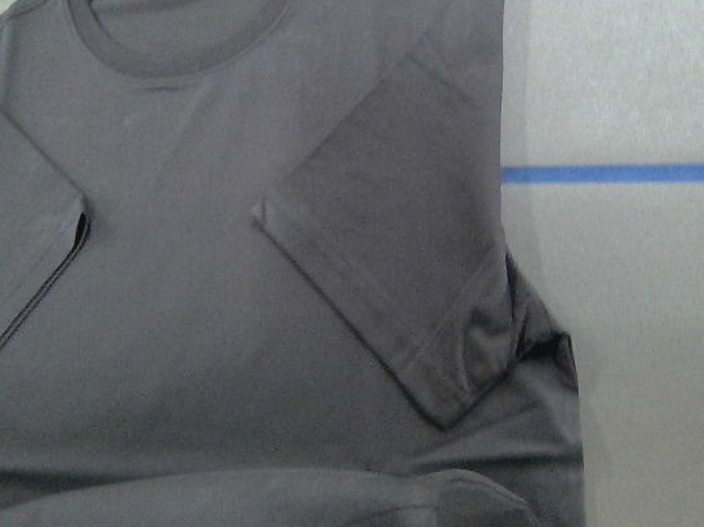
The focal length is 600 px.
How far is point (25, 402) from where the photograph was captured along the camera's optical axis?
0.39 metres

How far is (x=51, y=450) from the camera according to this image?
0.38 meters

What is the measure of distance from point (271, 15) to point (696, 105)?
10.62 inches

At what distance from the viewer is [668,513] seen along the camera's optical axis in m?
0.28

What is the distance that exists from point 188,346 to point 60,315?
9.7 cm

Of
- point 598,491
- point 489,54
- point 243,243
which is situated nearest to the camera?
point 598,491

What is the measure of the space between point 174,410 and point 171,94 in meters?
0.21

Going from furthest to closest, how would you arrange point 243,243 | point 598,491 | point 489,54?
point 243,243 → point 489,54 → point 598,491

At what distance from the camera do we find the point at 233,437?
350 mm

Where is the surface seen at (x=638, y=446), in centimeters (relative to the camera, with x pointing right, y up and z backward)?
(14.1, -9.0, -29.2)

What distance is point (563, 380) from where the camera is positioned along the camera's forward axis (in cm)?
30.8

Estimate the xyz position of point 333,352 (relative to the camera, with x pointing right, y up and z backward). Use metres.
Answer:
(-0.010, -0.051, -0.345)

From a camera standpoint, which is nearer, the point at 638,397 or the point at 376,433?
the point at 638,397

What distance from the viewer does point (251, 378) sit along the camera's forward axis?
355 mm

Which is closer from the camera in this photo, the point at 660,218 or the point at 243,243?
the point at 660,218

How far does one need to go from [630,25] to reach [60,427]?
0.42 meters

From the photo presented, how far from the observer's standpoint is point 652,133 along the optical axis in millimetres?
324

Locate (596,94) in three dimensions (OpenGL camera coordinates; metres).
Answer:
(0.138, 0.096, -0.337)

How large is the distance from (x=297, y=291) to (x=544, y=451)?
0.531 ft

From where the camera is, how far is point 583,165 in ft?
1.08

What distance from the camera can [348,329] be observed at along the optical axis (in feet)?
1.13

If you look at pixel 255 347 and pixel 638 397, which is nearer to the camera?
pixel 638 397

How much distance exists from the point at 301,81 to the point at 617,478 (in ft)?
0.96
